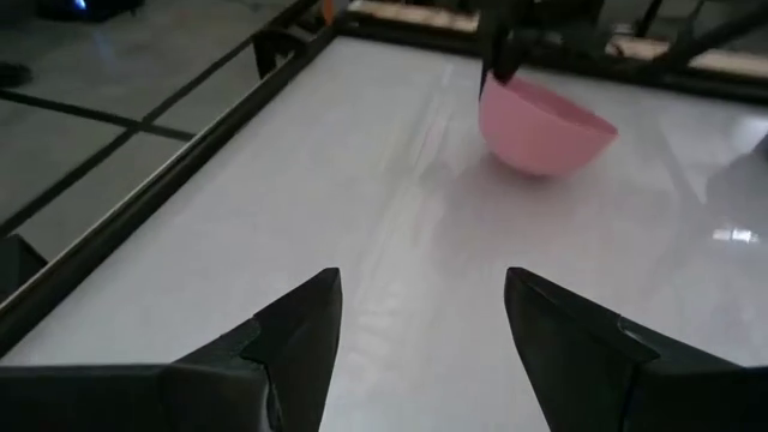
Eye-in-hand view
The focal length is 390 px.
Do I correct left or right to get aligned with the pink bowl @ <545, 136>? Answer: Right!
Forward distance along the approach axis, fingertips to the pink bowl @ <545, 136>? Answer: Approximately 27.2 cm.
